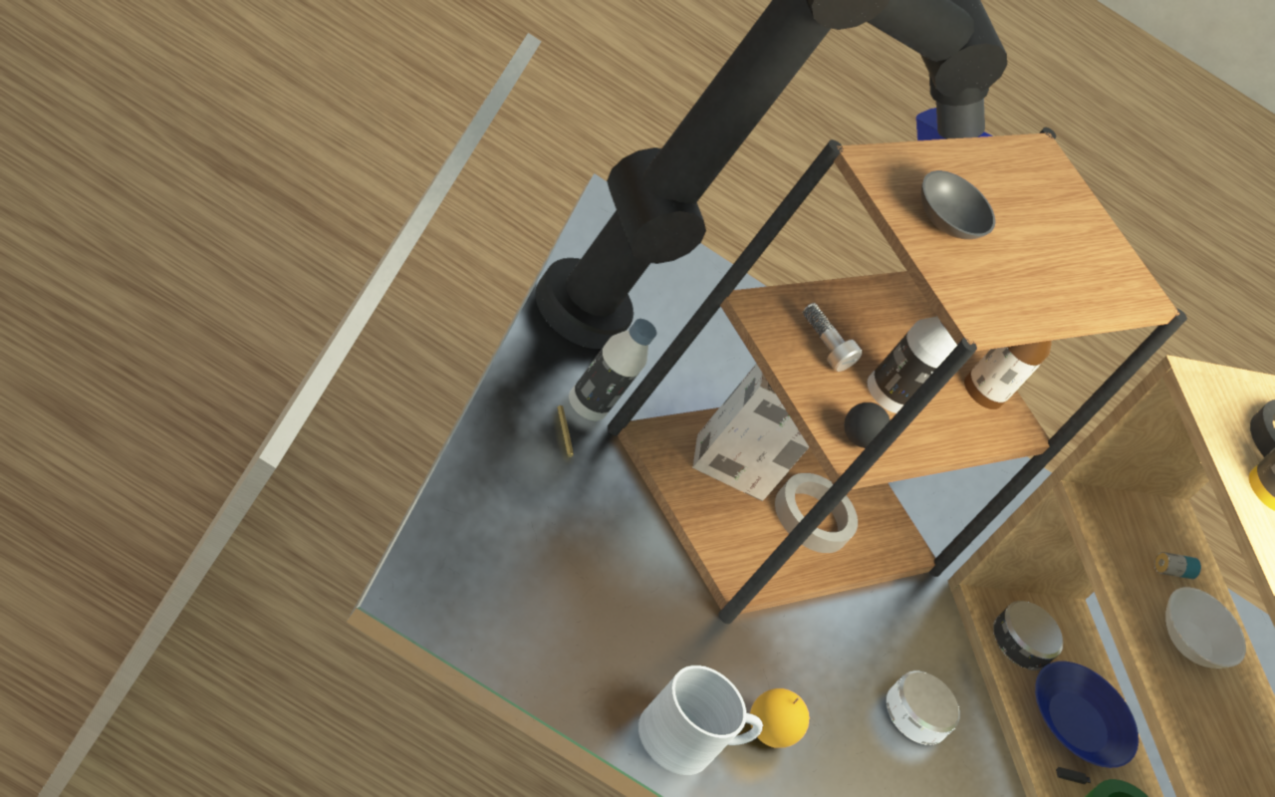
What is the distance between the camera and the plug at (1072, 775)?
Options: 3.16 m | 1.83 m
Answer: 3.16 m
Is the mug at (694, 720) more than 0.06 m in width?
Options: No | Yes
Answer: Yes
